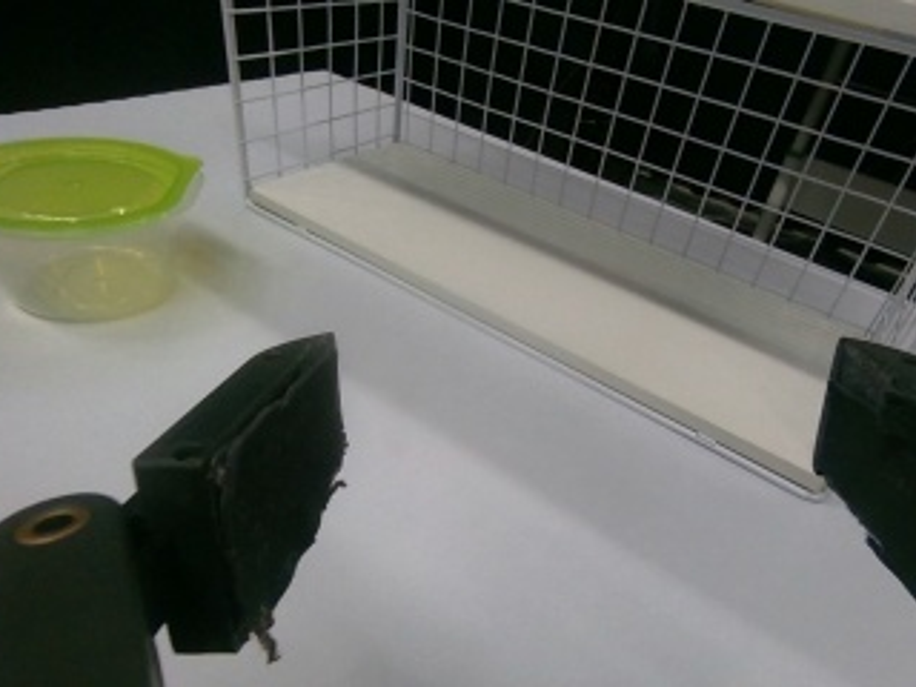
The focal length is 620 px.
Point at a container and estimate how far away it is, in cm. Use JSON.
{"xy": [70, 207], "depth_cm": 27.9}
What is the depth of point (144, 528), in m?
0.066
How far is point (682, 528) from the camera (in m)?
0.266
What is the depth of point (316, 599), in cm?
21.6
